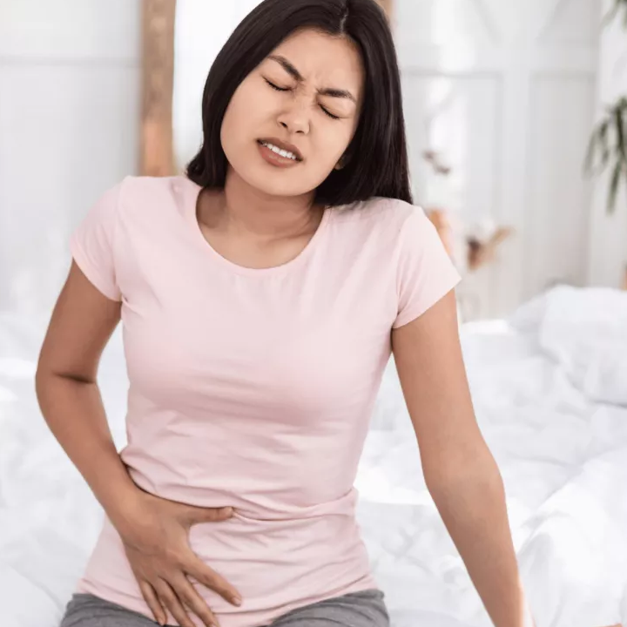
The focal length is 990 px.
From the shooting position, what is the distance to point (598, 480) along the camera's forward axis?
5.34ft

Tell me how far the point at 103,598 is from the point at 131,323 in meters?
0.29

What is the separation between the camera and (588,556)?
4.50 feet

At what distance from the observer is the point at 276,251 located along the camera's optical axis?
1.09 meters

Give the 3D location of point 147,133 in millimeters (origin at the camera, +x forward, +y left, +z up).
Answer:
(3894, 653, 708)

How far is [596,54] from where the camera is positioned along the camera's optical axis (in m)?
4.01

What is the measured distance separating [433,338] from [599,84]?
3237mm

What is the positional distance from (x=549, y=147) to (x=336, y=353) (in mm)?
3326

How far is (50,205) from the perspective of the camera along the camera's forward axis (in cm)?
407

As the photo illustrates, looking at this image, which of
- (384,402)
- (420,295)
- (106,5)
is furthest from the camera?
(106,5)

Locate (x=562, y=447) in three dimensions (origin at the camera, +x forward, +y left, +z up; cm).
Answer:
(186, -47, -25)

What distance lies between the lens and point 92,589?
106 cm

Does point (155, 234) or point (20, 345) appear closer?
point (155, 234)

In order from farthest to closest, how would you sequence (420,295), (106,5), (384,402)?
(106,5) → (384,402) → (420,295)

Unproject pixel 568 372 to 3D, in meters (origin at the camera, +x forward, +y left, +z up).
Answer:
(2.19, -0.56, -0.13)

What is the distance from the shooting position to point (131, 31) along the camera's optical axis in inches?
156

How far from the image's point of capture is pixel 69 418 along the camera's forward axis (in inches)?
45.3

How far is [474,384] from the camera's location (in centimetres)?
212

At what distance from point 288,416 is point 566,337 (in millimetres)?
1379

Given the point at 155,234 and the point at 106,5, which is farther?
the point at 106,5

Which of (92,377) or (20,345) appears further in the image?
(20,345)

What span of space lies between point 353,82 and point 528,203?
3.22 metres

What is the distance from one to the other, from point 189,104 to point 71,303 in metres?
2.88
